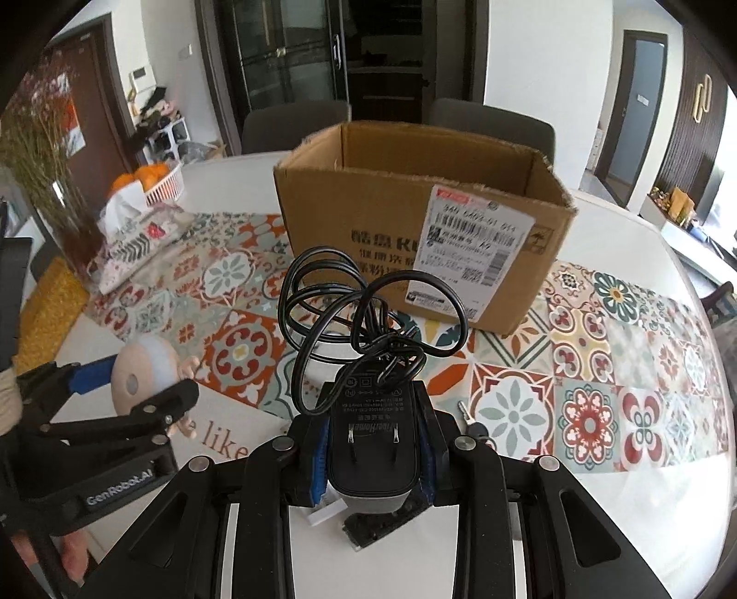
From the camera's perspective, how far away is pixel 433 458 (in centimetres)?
7.3

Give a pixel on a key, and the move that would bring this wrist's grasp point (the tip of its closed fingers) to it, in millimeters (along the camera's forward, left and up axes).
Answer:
[472, 422], offset (92, -85, -53)

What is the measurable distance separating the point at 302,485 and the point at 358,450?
0.025 m

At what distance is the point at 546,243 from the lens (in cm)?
16.4

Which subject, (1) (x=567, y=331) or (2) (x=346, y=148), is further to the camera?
(2) (x=346, y=148)

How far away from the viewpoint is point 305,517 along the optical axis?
18.1cm

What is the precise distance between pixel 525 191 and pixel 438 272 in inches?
6.39

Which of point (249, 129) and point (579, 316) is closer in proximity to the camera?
point (579, 316)

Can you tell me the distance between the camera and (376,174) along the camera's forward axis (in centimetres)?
17.3

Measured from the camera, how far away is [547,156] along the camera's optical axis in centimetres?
56.9

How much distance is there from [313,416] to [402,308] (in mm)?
199

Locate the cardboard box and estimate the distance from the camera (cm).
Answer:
(415,221), 19.2 cm

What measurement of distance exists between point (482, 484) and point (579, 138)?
1599 millimetres

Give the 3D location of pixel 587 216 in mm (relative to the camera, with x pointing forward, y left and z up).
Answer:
(421, -429, 202)

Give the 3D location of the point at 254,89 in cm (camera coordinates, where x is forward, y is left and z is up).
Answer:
(121.3, 72.4, 140.1)

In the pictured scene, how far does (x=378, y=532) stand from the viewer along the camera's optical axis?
15.6 cm

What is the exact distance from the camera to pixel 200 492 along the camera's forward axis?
0.052 meters

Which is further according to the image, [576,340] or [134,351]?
[576,340]

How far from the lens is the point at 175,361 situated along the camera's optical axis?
14.3 cm

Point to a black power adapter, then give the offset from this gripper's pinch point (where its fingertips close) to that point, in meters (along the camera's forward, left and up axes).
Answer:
(373, 443), offset (-0.042, 0.001, -0.005)
